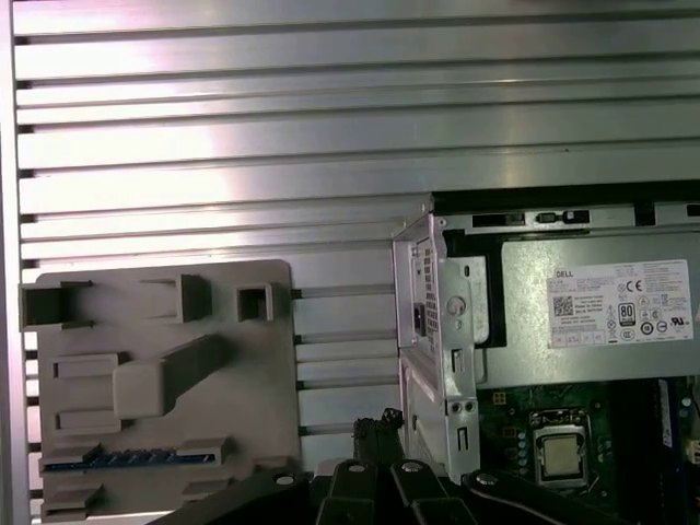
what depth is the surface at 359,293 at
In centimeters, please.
38cm

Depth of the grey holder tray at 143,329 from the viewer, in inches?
15in

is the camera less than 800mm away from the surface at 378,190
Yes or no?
yes

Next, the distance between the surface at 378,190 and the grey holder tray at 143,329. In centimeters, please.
24cm

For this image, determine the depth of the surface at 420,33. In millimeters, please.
387mm

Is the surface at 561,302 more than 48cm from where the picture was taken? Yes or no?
no

